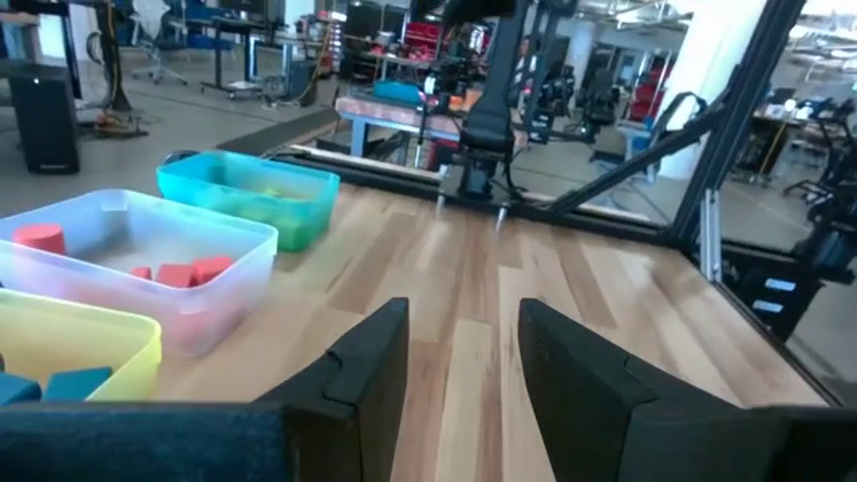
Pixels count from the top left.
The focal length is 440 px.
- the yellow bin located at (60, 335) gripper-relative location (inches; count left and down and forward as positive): [+9.1, +3.3, +4.9]
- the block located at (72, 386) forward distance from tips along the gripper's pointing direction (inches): 4.1
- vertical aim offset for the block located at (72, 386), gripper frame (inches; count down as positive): +4.0
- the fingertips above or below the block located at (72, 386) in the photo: above
